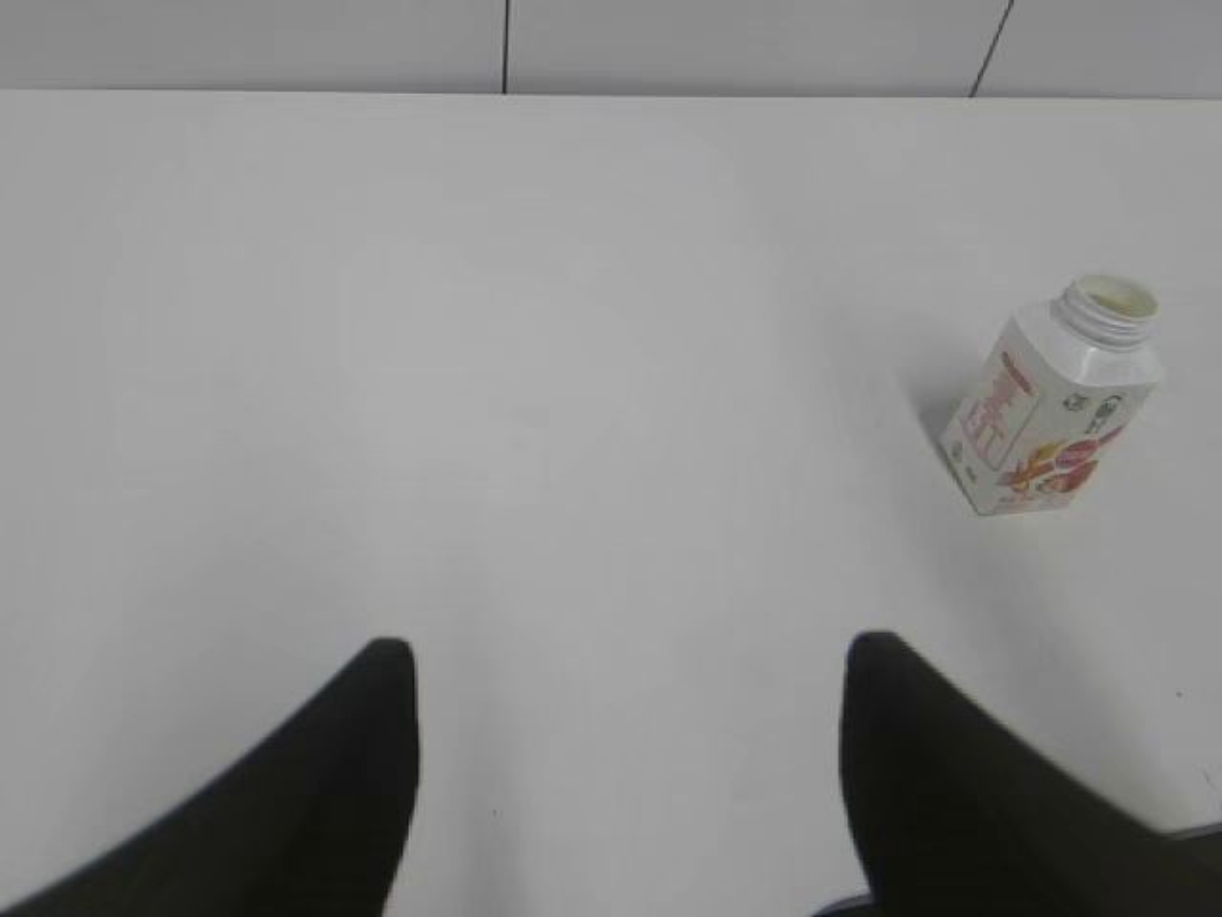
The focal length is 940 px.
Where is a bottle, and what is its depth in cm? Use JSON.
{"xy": [1072, 371], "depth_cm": 39.6}
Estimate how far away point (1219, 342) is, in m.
0.578
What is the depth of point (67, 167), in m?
0.583
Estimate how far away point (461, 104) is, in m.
0.682
